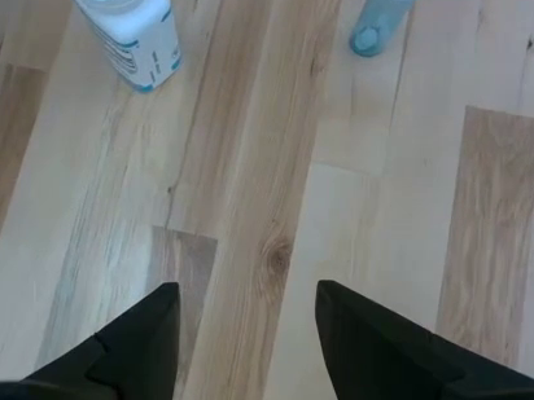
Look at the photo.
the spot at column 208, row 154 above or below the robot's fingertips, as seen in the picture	above
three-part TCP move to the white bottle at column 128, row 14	1.9 inches to the left, 3.3 inches up, 5.1 inches forward
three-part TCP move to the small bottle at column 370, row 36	3.4 inches to the right, 3.1 inches up, 7.0 inches forward
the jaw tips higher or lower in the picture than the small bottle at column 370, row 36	lower
